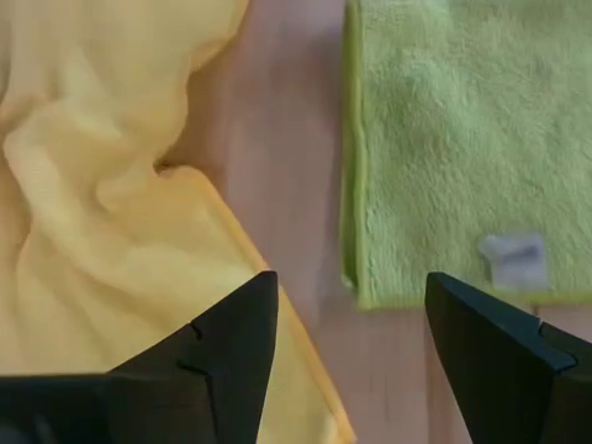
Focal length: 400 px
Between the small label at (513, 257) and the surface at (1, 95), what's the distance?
9.5 inches
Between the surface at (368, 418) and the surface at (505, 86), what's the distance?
6.2 inches
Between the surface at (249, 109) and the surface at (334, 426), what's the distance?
5.7 inches
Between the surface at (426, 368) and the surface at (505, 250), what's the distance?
2.3 inches
